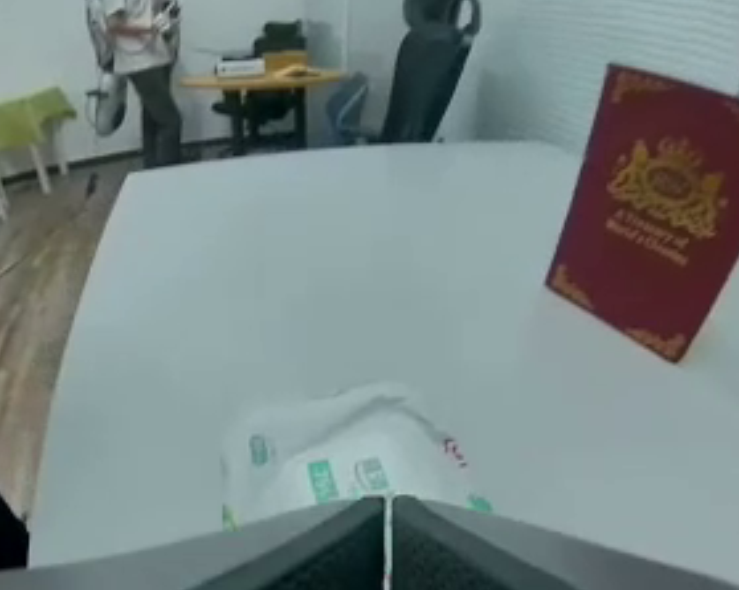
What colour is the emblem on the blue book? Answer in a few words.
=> The book is dark red; its emblem is gold.
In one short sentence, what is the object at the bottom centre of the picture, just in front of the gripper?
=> It is a white plastic package with green and red printing.
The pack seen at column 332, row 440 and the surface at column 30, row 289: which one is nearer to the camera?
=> pack seen at column 332, row 440
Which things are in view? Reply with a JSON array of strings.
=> ["white table", "dark red book", "white plastic package", "office chair", "wooden desk", "person", "green cloth", "gripper"]
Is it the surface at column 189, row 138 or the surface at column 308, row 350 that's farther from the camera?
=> surface at column 189, row 138
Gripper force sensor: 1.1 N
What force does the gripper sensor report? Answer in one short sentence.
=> The gripper force sensor reports 1.1 N.
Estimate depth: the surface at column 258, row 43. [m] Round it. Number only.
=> 3.1
